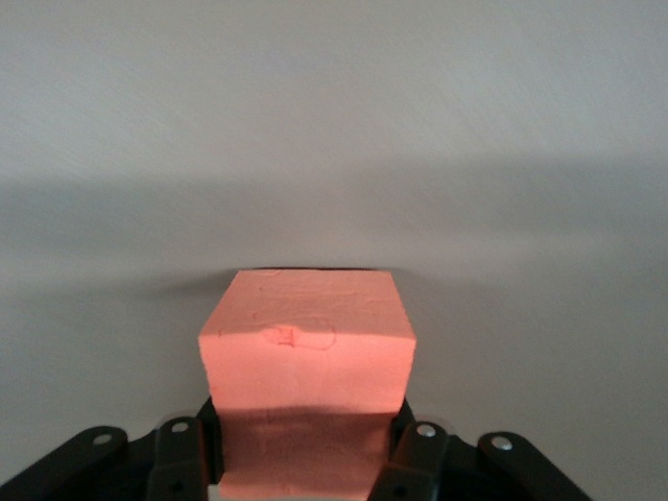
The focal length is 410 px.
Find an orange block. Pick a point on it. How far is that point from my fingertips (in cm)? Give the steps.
Where the fingertips would meet: pixel (311, 407), depth: about 16.4 cm
Orange block: pixel (307, 350), depth: about 11.4 cm
Forward = object depth - fingertip depth = 11.4 - 16.4 = -5.0 cm
Right of the fingertips: about 0.2 cm
Down from the fingertips: about -3.6 cm
Total distance = sqrt(forward^2 + right^2 + down^2) = sqrt((-5.0)^2 + 0.2^2 + (-3.6)^2) = 6.2 cm
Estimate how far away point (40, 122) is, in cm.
15.9
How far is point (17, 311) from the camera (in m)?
0.177
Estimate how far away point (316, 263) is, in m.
0.175
